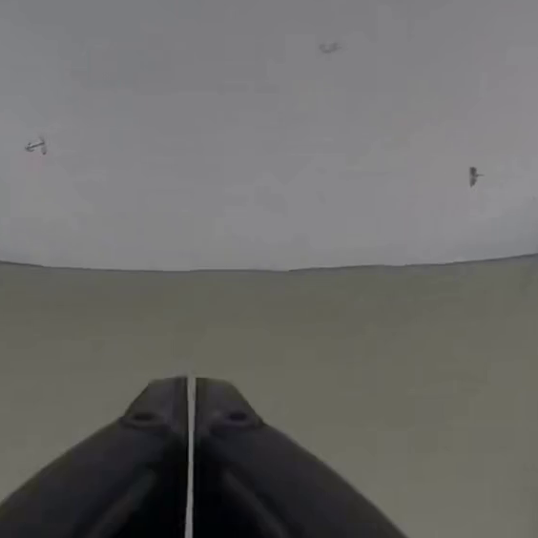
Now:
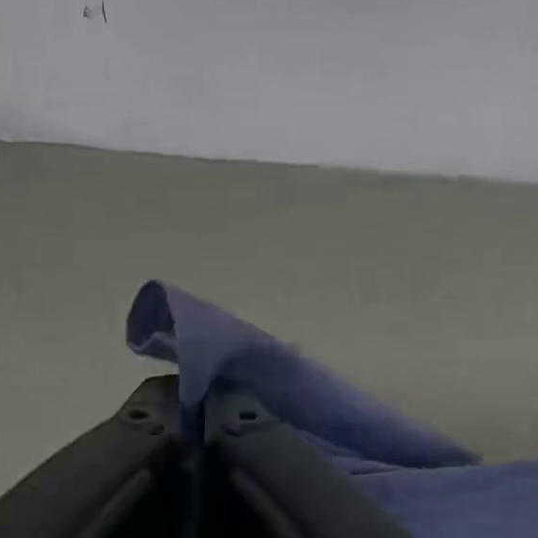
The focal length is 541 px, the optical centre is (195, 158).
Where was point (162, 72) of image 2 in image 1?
[93, 194]
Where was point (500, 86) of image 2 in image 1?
[390, 178]
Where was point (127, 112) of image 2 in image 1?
[65, 232]
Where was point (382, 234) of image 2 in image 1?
[286, 308]
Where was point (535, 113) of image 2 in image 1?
[429, 198]
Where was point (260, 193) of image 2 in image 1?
[180, 289]
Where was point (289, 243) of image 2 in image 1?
[201, 320]
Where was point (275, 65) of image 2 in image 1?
[188, 182]
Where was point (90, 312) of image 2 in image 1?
[20, 370]
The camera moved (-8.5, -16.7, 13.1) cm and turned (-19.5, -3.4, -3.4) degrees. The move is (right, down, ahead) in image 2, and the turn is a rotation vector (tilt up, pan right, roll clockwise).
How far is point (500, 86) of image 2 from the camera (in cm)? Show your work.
Same point in image 1: (390, 178)
Lens distortion: too large to triangulate
Depth by eye ≈ 93.1 cm
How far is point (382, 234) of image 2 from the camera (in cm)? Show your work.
Same point in image 1: (286, 308)
Lens distortion: too large to triangulate
Depth by eye ≈ 82.5 cm
